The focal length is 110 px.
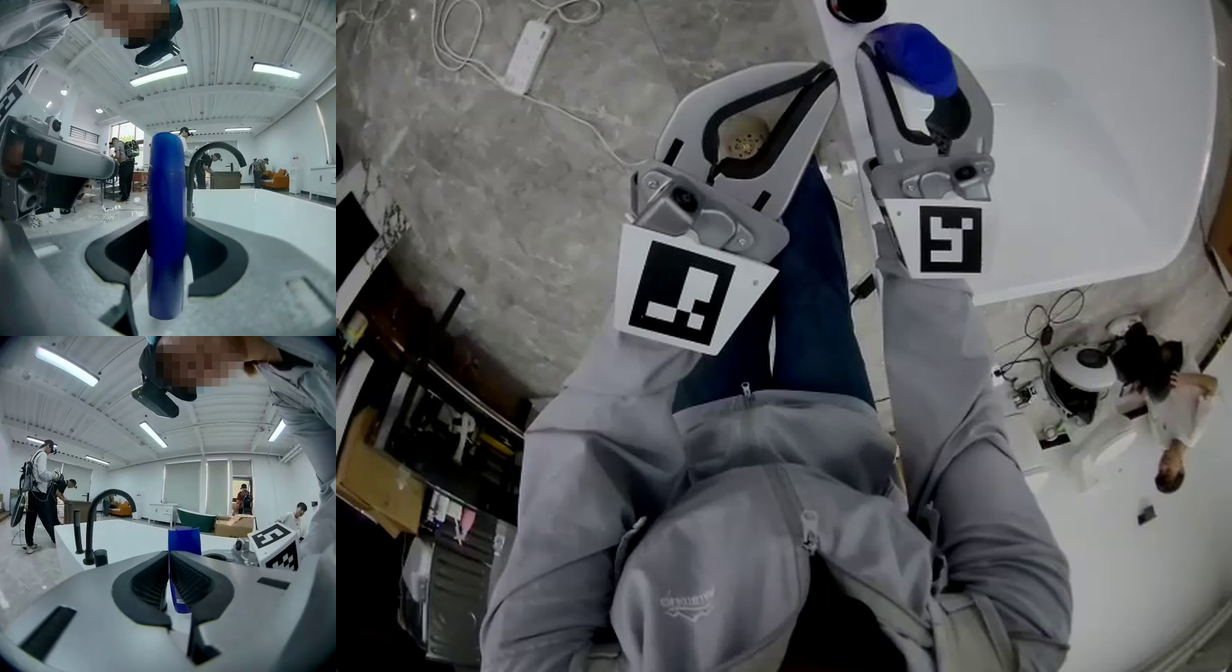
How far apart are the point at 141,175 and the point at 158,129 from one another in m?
2.247

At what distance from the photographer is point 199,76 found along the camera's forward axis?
75.90 inches

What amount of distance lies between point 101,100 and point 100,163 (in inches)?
128.92

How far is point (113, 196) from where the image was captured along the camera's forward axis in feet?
8.445

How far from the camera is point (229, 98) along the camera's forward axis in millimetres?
2595

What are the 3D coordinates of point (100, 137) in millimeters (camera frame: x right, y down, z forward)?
(-3920, -1776, 5433)

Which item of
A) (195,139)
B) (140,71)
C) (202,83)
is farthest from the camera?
(195,139)

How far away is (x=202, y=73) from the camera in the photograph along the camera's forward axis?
1815 millimetres

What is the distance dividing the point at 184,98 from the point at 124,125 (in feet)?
12.576

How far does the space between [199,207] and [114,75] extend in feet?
9.957

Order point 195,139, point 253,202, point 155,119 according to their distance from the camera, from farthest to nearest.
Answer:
point 195,139 → point 155,119 → point 253,202

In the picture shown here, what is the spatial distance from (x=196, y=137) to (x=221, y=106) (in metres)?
2.410

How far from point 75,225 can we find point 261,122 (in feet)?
19.955

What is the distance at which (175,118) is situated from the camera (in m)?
4.002

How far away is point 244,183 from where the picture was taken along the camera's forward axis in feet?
15.757

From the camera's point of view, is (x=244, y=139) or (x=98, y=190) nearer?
(x=98, y=190)

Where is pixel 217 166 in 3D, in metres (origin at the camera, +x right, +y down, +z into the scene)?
(2.601, -0.087, 5.347)

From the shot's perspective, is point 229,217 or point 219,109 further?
point 219,109

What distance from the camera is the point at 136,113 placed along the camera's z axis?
3.538 m

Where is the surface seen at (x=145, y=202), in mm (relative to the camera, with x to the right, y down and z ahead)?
(-568, 853, 2546)

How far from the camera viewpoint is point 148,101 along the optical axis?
2661 mm

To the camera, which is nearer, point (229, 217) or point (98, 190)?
point (229, 217)

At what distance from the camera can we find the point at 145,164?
530.1 cm
